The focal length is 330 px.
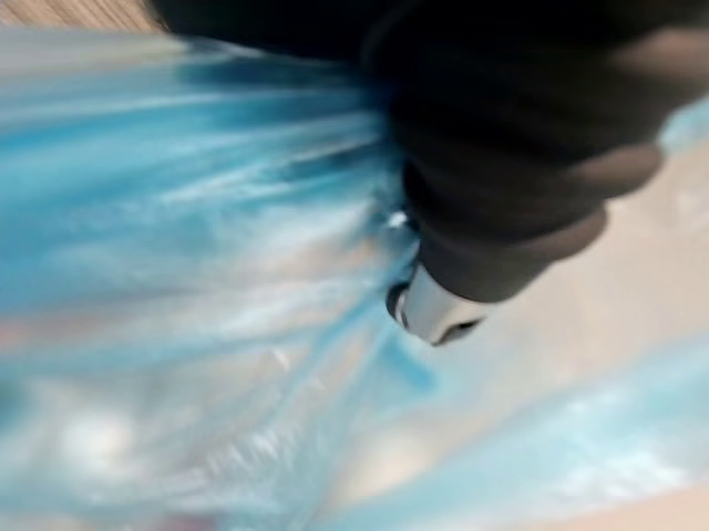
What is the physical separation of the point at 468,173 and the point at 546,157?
17 millimetres

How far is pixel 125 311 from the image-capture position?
0.139 meters

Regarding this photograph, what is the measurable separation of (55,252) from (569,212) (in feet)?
0.587

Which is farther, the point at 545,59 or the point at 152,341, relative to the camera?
the point at 152,341

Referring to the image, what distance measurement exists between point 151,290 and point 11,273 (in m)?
0.047

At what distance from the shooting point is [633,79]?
0.058 metres

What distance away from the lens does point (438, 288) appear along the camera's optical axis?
11.4cm

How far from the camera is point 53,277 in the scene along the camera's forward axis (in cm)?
12.9

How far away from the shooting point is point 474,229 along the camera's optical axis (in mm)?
91

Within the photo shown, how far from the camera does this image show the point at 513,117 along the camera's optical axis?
68 mm

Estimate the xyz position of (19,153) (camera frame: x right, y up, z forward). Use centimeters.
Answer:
(-15.6, 5.6, 14.9)

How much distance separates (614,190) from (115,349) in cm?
18.4

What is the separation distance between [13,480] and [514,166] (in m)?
0.197

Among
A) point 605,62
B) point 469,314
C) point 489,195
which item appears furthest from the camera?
point 469,314

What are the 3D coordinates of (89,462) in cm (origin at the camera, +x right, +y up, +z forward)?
(-10.9, -7.5, 13.2)

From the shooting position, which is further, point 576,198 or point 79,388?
point 79,388

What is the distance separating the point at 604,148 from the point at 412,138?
43 millimetres

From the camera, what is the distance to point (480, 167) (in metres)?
0.077

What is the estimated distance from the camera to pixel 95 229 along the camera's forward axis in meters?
0.134

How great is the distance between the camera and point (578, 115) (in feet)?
0.224

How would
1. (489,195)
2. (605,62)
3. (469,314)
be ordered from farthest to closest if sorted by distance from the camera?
(469,314) > (489,195) > (605,62)

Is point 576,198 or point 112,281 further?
point 112,281

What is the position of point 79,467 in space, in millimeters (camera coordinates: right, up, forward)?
(-112, -76, 130)
